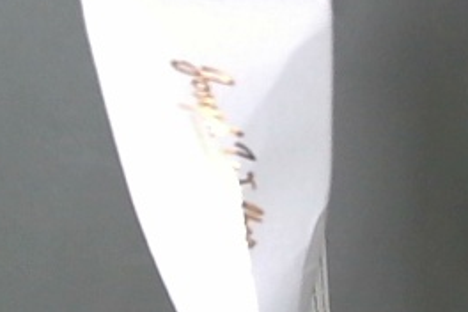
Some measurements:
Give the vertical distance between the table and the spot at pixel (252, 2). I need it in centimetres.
It's 34.9 cm up.
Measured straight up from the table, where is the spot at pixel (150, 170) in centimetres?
Its height is 34.9 cm.
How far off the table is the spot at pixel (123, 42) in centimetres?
Its height is 35.1 cm.
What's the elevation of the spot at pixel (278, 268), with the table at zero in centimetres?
Its height is 34.6 cm.
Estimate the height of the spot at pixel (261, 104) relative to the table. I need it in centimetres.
It's 34.8 cm up.
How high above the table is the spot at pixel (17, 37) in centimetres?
It's 0.0 cm up.
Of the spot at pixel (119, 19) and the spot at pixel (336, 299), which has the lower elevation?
It's the spot at pixel (336, 299).
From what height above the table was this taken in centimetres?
It's 47.0 cm up.
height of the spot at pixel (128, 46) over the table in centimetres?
Its height is 35.1 cm.
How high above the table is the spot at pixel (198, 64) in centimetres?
Its height is 35.1 cm.
